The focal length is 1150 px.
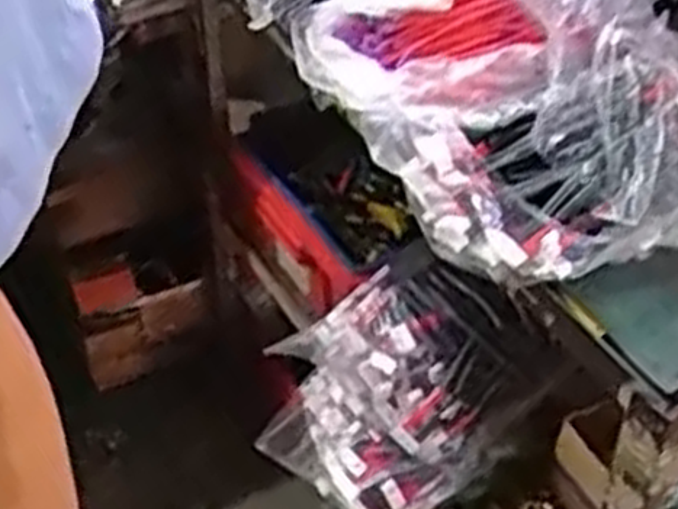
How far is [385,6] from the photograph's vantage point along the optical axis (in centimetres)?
105.7

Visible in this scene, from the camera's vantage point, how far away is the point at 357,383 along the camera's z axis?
116.1 centimetres

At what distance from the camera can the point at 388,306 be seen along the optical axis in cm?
113.2

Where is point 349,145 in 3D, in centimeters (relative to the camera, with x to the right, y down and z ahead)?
(1.3, -13.7, 144.9)

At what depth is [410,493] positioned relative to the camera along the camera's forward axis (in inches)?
44.80

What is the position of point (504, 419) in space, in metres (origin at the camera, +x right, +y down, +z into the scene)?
(0.173, 0.172, 1.201)

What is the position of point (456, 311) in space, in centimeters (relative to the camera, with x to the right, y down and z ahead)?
(11.7, 5.6, 114.0)

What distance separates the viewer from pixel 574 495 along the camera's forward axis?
1.131 meters

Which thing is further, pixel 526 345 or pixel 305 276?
pixel 305 276

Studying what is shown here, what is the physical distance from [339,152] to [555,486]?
1.715 feet

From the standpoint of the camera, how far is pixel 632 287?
0.922 metres

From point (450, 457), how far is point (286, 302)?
0.391 m

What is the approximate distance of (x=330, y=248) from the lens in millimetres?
1294

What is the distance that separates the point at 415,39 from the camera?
109.1cm

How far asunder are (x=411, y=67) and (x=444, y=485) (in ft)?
1.361

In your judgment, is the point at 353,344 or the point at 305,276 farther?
the point at 305,276

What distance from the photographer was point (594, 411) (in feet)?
3.608

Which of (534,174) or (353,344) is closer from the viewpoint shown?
(534,174)

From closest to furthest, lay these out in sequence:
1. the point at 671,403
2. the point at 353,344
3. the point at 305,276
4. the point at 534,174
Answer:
the point at 671,403
the point at 534,174
the point at 353,344
the point at 305,276

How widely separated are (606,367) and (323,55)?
0.381 meters

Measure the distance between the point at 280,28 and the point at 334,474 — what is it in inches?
17.49

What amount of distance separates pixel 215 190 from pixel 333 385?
0.401 metres

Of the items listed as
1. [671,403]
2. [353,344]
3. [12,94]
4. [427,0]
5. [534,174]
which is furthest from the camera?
[353,344]
